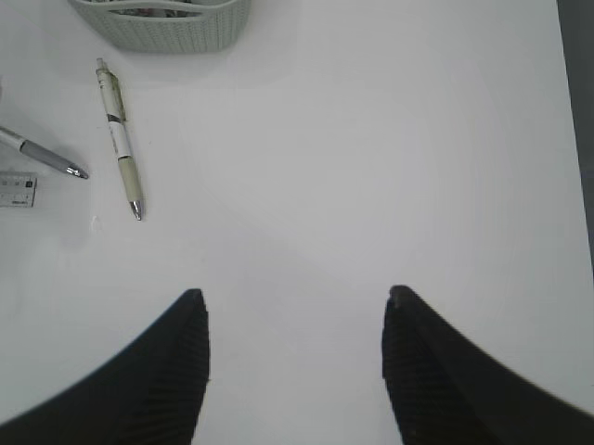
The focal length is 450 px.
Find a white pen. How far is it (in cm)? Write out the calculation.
Location: (108, 81)
Edge pixels: (103, 61), (141, 220)
Apparent size = √((141 - 103)² + (220 - 61)²) = 163 px
Real size ≈ 14.8 cm
Depth = focal length · real size / apparent size = 450 · 14.8 / 163 = 40.9 cm
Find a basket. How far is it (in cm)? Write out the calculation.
Location: (215, 27)
Edge pixels: (92, 26), (243, 26)
Apparent size = 243 - 92 = 151 px
Real size ≈ 12.2 cm
Depth = focal length · real size / apparent size = 450 · 12.2 / 151 = 36.4 cm
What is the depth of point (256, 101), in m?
0.424
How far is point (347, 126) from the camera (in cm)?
42.9
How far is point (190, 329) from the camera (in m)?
0.099
